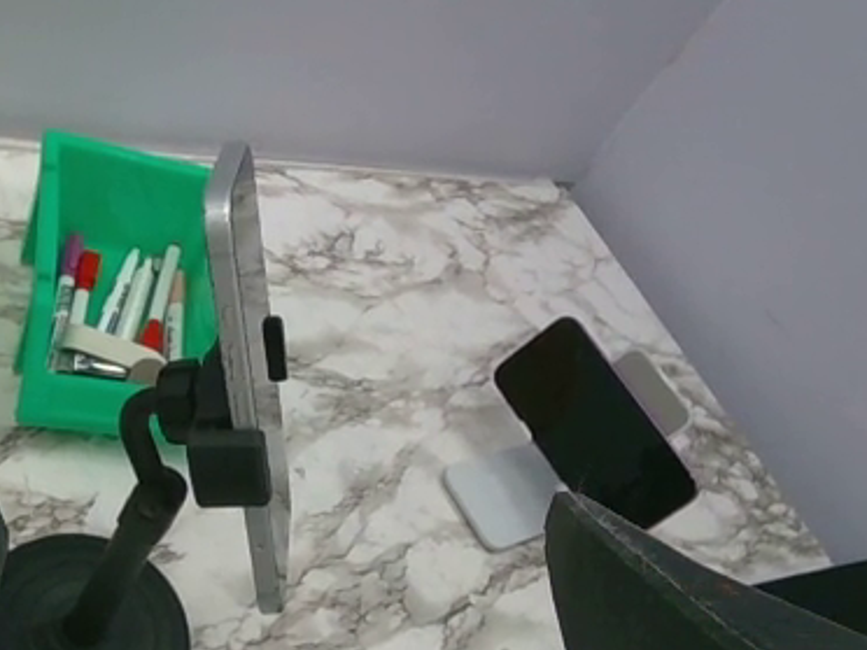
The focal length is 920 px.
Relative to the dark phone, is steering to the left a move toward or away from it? Away from
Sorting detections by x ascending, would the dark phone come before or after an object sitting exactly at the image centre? After
